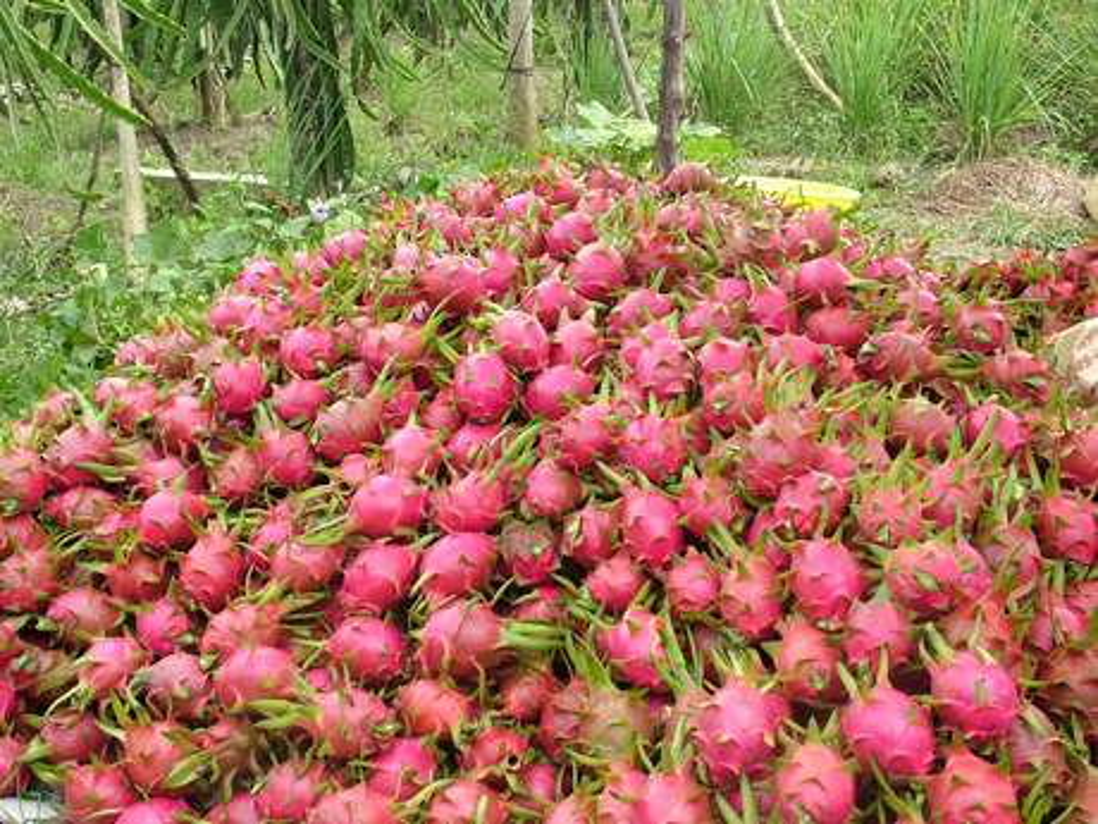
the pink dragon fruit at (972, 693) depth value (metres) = 1.4
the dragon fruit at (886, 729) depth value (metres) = 1.4
